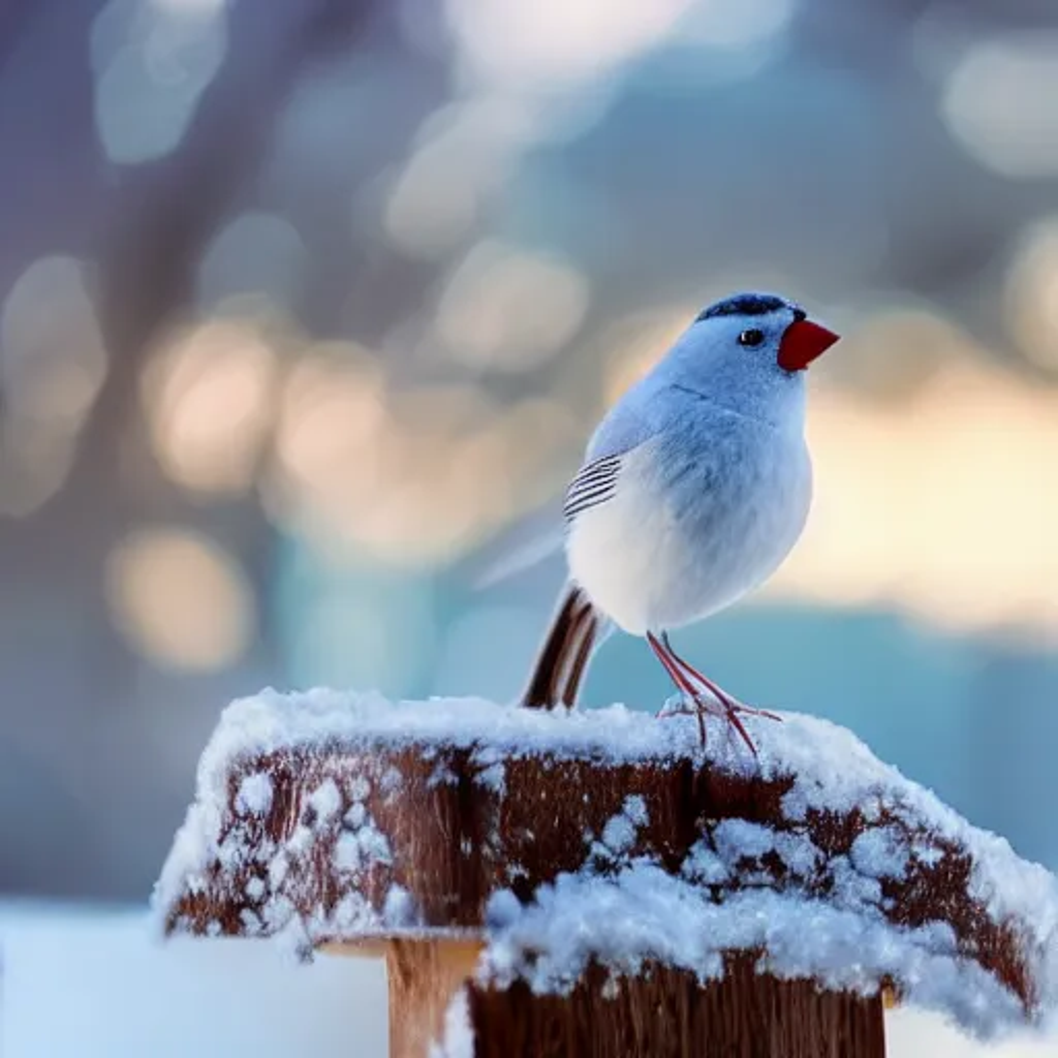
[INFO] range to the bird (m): 0.738
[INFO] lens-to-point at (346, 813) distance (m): 0.644
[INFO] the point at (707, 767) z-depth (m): 0.661
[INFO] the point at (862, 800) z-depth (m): 0.669
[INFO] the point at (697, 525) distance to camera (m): 0.736
